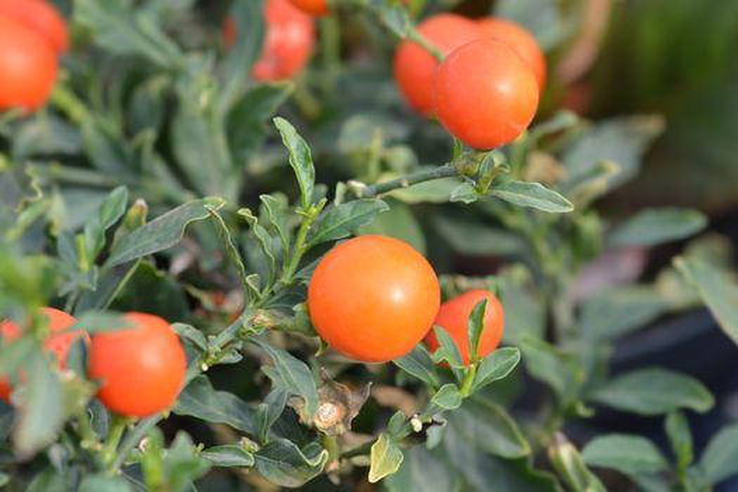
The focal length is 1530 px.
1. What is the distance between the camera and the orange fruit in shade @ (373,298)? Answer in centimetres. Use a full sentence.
Seen from the camera, the orange fruit in shade @ (373,298) lies at a depth of 17.9 centimetres.
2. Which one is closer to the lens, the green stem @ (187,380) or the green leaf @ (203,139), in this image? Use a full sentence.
In the comparison between the green stem @ (187,380) and the green leaf @ (203,139), the closer to the camera is the green stem.
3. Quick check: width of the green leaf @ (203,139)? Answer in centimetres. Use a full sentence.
The green leaf @ (203,139) is roughly 0.9 centimetres across.
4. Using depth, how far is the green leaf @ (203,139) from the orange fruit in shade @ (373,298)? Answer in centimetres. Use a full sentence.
The green leaf @ (203,139) and the orange fruit in shade @ (373,298) sit about 8.8 centimetres from each other.
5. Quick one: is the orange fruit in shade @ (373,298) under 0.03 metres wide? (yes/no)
Yes
